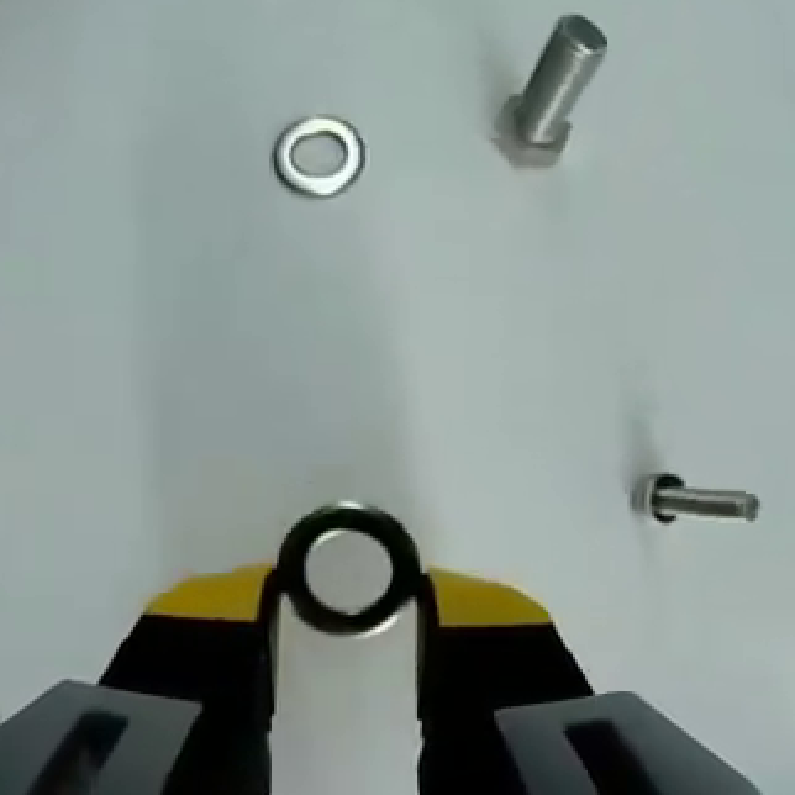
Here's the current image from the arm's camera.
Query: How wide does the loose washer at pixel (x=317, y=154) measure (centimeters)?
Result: My estimate is 3.6 cm.
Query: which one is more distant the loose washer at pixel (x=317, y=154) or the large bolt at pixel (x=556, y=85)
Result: The loose washer is the more distant one.
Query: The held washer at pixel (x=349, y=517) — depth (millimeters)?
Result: Maybe 129 mm.
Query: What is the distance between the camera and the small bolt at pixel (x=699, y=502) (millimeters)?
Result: Maybe 134 mm.
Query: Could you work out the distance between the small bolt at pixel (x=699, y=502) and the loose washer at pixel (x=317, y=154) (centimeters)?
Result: It comes to 18.9 cm.
